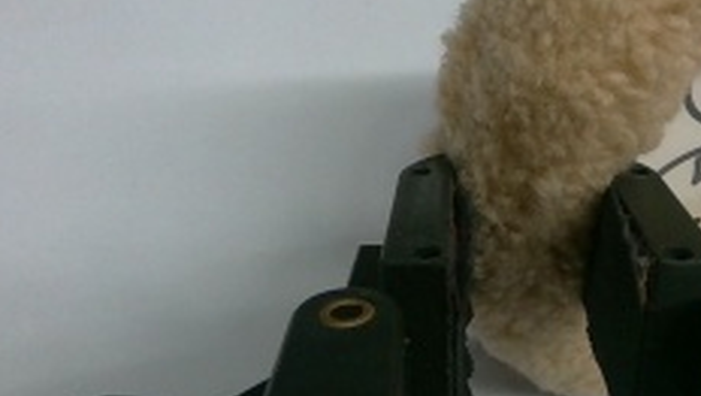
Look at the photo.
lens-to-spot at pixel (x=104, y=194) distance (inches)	6.4
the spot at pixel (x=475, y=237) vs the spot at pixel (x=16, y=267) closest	spot at pixel (x=475, y=237)
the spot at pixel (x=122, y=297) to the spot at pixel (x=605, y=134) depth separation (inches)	2.5
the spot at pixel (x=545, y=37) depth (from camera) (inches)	3.3
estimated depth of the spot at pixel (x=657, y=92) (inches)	3.2
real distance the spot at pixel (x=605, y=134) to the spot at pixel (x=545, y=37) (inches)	0.6
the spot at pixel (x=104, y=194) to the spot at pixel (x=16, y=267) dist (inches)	0.9
